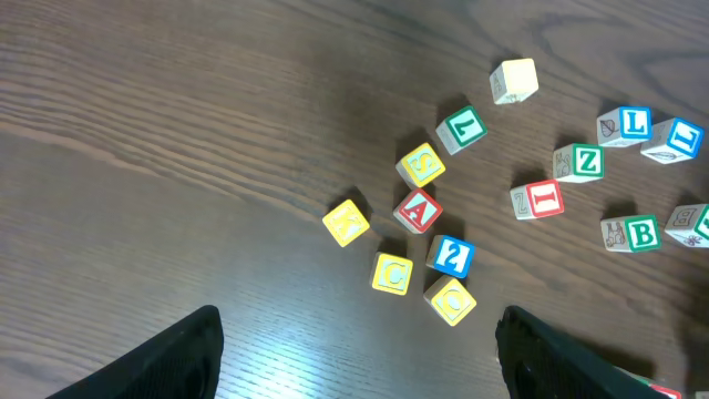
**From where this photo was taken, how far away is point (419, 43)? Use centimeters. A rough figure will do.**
It's 36 cm away.

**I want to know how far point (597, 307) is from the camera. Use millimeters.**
Its depth is about 340 mm.

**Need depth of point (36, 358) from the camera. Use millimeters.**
Somewhere near 309 mm.

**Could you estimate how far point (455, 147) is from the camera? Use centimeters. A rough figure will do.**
Depth: 33 cm.

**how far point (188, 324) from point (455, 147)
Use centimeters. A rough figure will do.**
The distance is about 29 cm.

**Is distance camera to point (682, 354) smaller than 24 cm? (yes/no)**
no

